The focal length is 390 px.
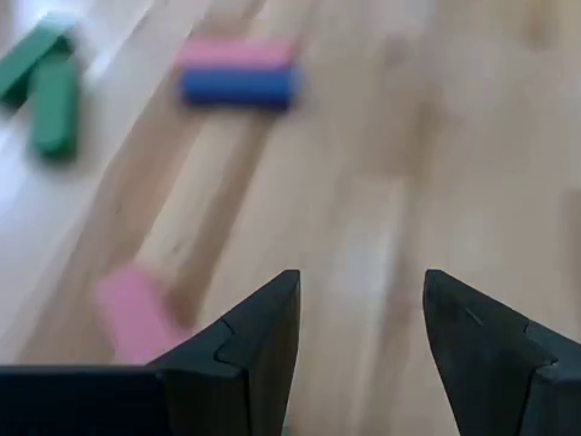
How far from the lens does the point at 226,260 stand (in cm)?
21.3

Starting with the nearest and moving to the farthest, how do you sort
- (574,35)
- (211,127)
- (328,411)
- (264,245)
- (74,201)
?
(328,411) → (264,245) → (74,201) → (211,127) → (574,35)

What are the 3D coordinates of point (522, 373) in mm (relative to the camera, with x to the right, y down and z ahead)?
(37, 25, 59)

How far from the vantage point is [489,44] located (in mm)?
283

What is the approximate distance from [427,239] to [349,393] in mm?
91

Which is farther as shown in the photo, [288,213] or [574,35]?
[574,35]

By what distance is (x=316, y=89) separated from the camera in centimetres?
26.9

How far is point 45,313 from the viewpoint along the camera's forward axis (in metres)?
0.21

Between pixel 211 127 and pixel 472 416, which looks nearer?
pixel 472 416

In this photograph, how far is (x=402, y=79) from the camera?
27.0 centimetres

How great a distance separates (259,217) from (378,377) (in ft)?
0.34

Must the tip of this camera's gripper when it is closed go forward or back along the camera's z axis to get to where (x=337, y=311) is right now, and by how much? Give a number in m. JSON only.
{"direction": "forward", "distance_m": 0.088}

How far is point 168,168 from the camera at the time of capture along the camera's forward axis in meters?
0.24

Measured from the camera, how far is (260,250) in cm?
21.5

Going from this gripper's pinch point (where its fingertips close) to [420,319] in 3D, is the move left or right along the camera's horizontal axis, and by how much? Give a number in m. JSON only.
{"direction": "right", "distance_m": 0.044}

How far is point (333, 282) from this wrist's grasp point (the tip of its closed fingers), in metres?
0.10

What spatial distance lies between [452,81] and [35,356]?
11.53 inches

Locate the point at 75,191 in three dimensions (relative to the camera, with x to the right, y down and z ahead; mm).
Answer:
(-124, -15, 240)

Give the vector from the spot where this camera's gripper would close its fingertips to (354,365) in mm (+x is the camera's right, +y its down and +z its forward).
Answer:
(9, 50, 75)

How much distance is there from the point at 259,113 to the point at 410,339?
0.551 ft

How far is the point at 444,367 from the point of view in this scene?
0.09 metres

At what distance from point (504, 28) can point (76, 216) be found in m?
0.33

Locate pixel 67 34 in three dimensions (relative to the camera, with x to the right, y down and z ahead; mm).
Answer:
(-156, -129, 292)

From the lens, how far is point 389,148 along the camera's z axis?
242 mm

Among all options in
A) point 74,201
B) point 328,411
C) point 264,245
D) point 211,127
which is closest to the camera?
point 328,411

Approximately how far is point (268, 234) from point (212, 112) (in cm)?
9.8

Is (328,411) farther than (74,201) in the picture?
No
